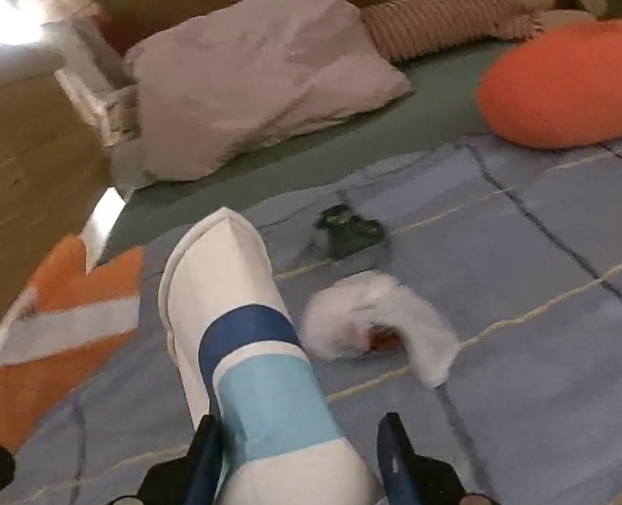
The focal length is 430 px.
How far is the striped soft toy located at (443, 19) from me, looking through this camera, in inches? 31.6 in.
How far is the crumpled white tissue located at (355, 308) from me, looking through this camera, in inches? 11.4 in.
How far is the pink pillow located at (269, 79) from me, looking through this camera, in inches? 27.6 in.
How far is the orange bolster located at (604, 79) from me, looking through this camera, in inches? 14.2 in.
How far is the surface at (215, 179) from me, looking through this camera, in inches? 27.6 in.
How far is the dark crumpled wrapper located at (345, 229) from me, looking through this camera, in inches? 14.9 in.
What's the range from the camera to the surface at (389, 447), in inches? 3.8 in.
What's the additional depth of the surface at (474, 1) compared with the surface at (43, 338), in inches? 25.5 in.
